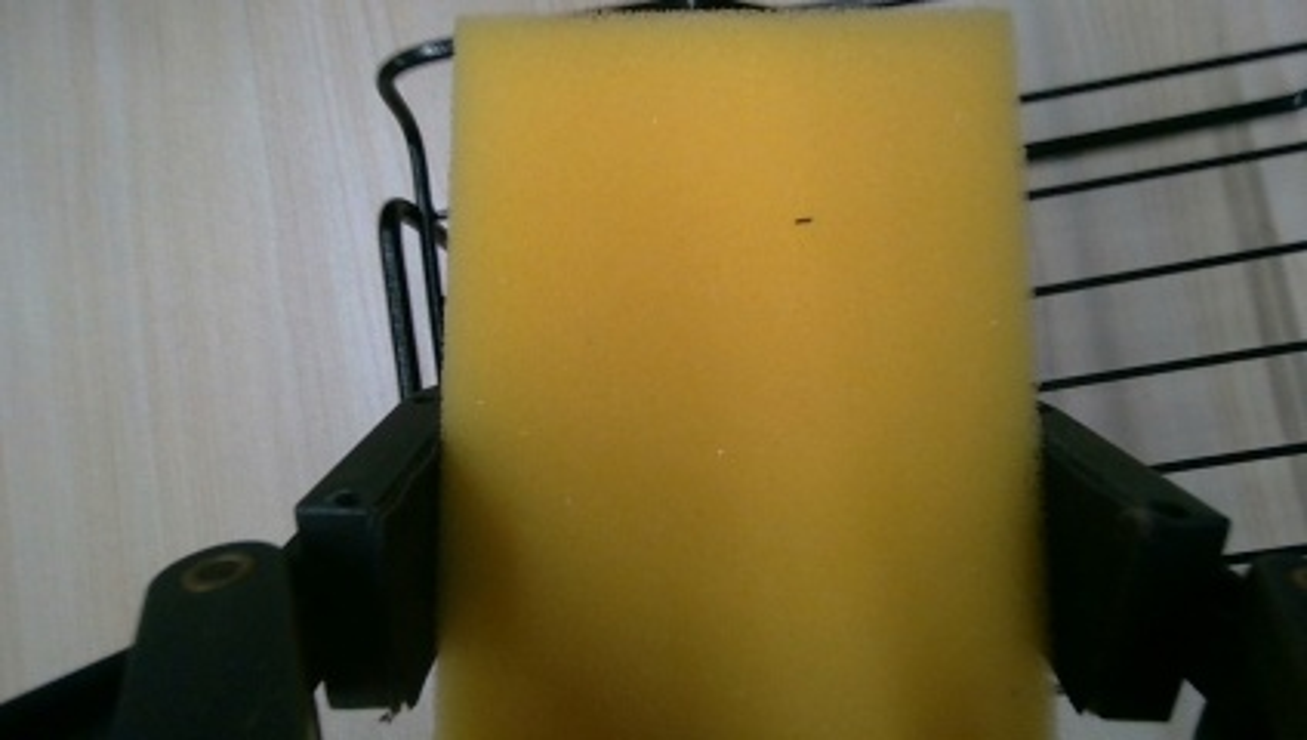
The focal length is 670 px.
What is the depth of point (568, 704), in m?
0.07
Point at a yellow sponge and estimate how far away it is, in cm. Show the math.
Position in the image: (741, 553)
Edges: (445, 376), (1031, 376)
Apparent size = 1031 - 445 = 586 px
Physical size ≈ 6.6 cm
Depth = focal length · physical size / apparent size = 670 · 6.6 / 586 = 7.5 cm
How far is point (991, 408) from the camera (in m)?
0.07
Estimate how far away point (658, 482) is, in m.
0.07
